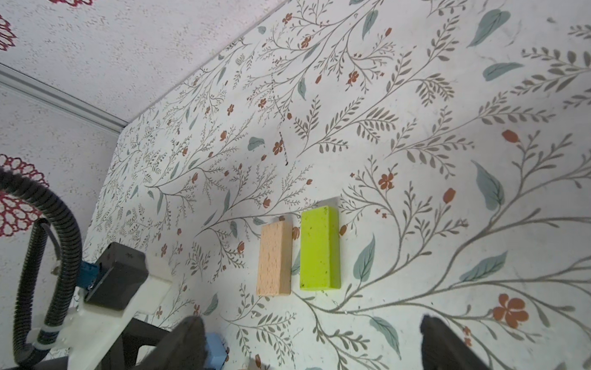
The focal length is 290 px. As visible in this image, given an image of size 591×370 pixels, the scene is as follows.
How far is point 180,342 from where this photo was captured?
0.084 m

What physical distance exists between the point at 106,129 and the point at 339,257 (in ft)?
2.800

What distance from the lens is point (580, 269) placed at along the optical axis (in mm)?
136

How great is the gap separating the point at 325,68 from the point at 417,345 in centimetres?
25.6

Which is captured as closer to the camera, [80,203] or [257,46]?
[257,46]

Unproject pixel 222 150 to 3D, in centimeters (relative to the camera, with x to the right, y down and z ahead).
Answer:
(-10.1, -4.7, 40.6)

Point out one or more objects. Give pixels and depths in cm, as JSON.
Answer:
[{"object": "tan bar", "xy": [274, 261], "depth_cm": 25.7}]

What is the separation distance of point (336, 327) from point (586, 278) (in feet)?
0.493

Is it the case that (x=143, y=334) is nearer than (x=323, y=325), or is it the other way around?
(x=323, y=325)

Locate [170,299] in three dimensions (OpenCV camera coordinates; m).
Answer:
(-0.157, 0.134, 0.380)

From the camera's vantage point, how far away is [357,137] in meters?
0.253

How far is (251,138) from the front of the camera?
0.367 meters

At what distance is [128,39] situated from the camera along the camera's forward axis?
1.884ft

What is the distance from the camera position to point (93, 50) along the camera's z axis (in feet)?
2.002

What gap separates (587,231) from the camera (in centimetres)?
13.7

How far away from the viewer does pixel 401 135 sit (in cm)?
22.4

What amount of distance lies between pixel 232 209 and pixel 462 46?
0.913 feet

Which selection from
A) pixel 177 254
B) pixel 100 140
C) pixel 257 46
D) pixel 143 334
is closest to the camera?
pixel 143 334
